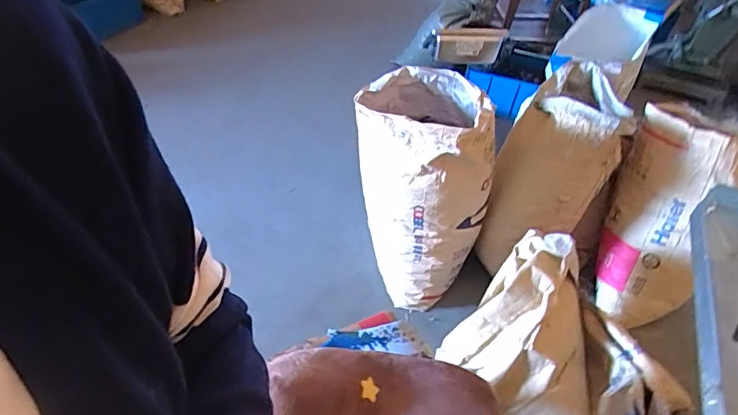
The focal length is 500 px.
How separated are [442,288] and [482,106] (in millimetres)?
595

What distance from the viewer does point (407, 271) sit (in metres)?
1.601

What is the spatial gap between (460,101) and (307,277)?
0.891 m

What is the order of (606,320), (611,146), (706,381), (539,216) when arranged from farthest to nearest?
(539,216), (611,146), (606,320), (706,381)

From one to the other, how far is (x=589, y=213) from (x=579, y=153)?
440 millimetres

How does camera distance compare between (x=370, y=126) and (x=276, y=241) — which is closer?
(x=370, y=126)

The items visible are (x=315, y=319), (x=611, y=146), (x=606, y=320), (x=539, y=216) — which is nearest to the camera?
(x=606, y=320)

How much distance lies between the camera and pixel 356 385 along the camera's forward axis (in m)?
0.842

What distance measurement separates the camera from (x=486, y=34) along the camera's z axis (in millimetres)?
1627

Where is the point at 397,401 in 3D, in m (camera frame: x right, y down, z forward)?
(0.048, 0.326, 0.843)

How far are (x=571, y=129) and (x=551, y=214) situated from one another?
0.291m

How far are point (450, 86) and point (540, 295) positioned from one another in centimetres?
64.0

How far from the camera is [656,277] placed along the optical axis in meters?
1.576

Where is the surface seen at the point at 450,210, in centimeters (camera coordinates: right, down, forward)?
(23.7, 0.7, 145.7)

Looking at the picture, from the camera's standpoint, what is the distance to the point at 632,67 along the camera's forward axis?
5.381 feet

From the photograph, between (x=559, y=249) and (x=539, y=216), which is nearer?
(x=559, y=249)

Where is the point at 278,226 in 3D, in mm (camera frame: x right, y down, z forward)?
(-362, 75, 2011)

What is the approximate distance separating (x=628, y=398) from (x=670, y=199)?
0.612m

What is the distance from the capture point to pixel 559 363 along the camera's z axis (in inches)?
49.57

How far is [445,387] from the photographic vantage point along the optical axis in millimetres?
864

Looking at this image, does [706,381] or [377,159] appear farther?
[377,159]

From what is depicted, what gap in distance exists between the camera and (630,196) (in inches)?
63.24

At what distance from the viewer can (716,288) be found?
0.698 m
